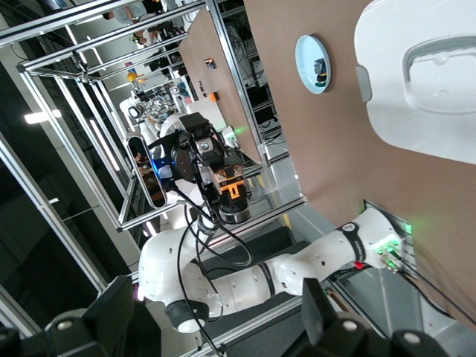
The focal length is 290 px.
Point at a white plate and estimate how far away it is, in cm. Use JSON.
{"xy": [309, 48], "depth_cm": 89.5}
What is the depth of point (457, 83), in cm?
35.6
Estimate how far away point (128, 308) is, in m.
0.144
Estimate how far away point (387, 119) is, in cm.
49.8
